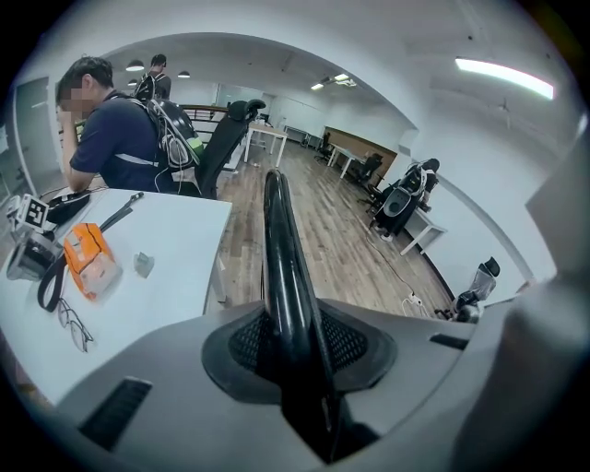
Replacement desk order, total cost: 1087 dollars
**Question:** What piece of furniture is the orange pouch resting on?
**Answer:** A white table

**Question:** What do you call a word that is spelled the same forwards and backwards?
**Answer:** A word spelled the same forwards and backwards is called a palindrome.

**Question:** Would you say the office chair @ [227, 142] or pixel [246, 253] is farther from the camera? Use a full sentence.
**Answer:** Of the pair the office chair @ [227, 142] and pixel [246, 253], the one farther out is pixel [246, 253].

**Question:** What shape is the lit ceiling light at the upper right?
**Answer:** A long, thin rectangle

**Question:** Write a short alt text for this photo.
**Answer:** Fisheye view of people wearing backpacks in an office

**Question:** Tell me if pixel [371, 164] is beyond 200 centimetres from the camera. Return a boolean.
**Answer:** True

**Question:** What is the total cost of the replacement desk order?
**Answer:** The total cost is 1087 dollars.

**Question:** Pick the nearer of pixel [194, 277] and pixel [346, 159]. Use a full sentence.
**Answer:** Comparing pixel [194, 277] with pixel [346, 159], the nearer to the camera is pixel [194, 277].

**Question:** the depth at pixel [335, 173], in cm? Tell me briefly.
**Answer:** The photo places pixel [335, 173] at a depth of 427 centimetres.

